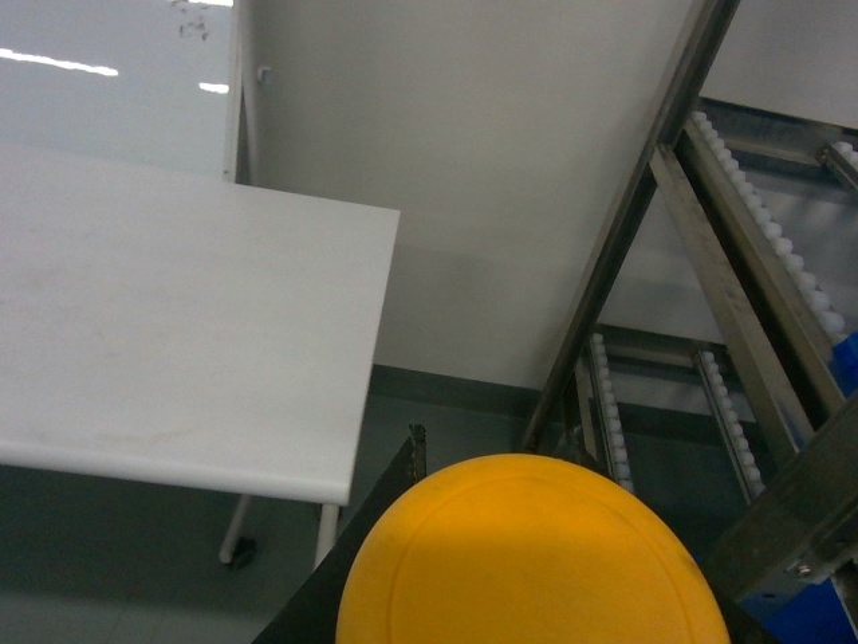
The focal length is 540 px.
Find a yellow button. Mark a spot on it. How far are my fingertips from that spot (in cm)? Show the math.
Where the fingertips would meet: pixel (485, 460), depth ≈ 10.1 cm
Yellow button: pixel (516, 549), depth ≈ 6.5 cm
Forward = object depth - fingertip depth = 6.5 - 10.1 = -3.6 cm
Right of the fingertips ≈ 0.1 cm
Down from the fingertips ≈ 0.3 cm
Total distance = sqrt(forward^2 + right^2 + down^2) = sqrt((-3.6)^2 + 0.1^2 + 0.3^2) = 3.6 cm
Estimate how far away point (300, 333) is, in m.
0.552
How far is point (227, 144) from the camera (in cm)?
77.1
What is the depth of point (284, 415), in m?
0.466
